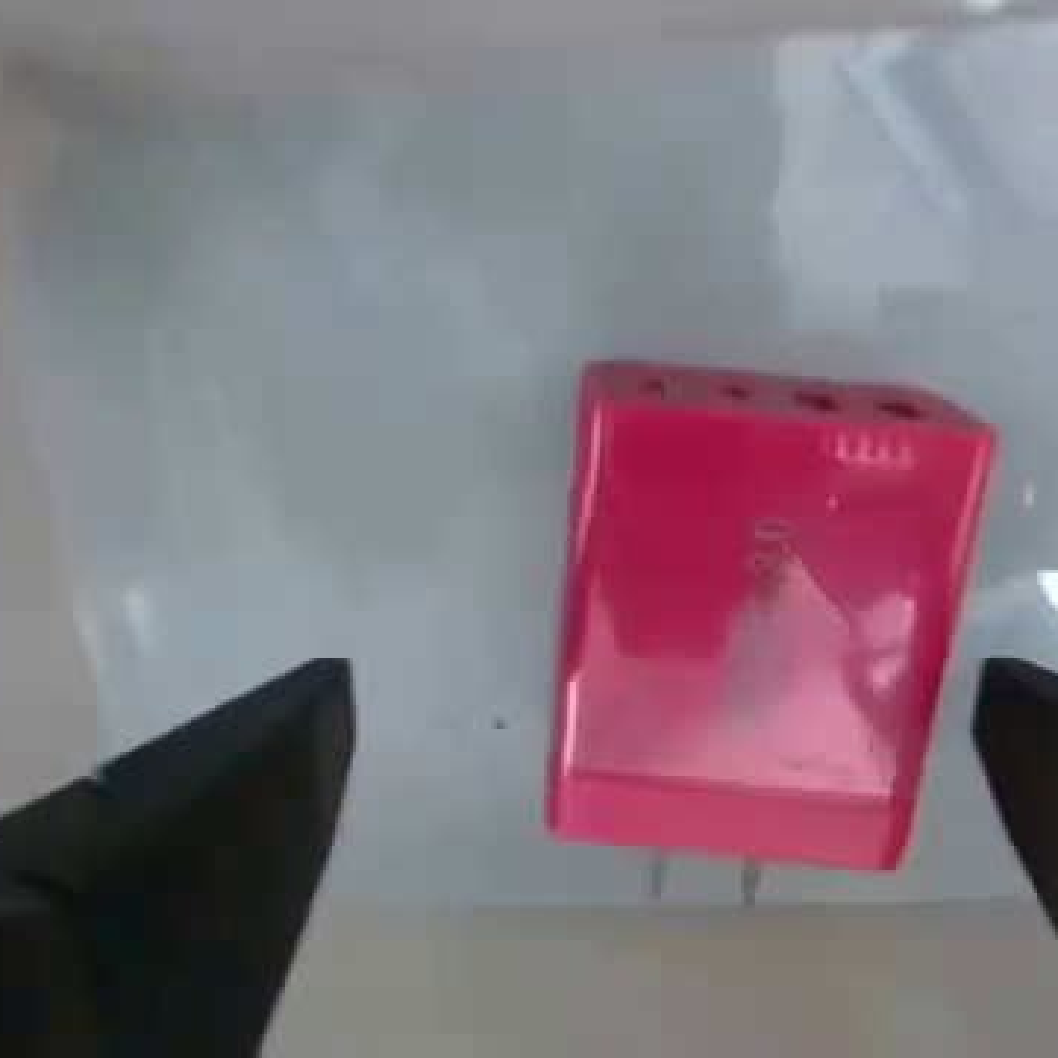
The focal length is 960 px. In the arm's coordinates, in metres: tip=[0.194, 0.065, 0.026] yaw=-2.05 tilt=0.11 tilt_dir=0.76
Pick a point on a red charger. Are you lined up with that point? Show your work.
Red charger: pixel (768, 612)
Going straight down, the gripper lands at: (664, 695)
Offset right in the image ≈ 0.011 m
Offset up in the image ≈ 0.012 m
Image right, in the arm's axes = (cos(yaw), sin(yaw)) = (cos(-2.05), sin(-2.05)) = (-0.461, -0.887)
Image up, in the arm's axes = (-sin(yaw), cos(yaw)) = (0.887, -0.461)
Move = offset right × image right + offset up × image up = 0.011 × (-0.461, -0.887) + 0.012 × (0.887, -0.461) = (0.006, -0.015) m
Target = tip + move = (0.194, 0.065) + (0.006, -0.015) = (0.200, 0.050) m
Distance to move = √(0.006² + (-0.015)²) = 0.016 m
Lined up (within 0.02 m)? 0.016 < 0.02, so yes
